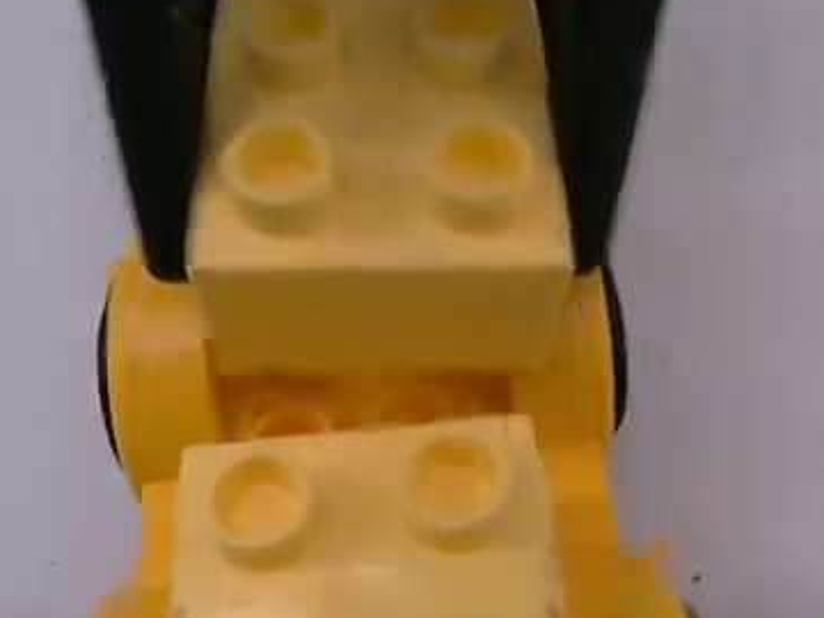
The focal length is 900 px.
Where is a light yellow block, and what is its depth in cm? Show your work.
Location: (381, 227)
Opposite edges: (200, 176), (559, 176)
Span in pixels = 559 - 200 = 359 px
Physical span: about 3.2 cm
Distance from the camera = focal length * physical span / span in pixels = 900 * 3.2 / 359 = 8.0 cm
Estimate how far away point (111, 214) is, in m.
0.155
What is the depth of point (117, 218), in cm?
15.5
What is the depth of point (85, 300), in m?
0.144
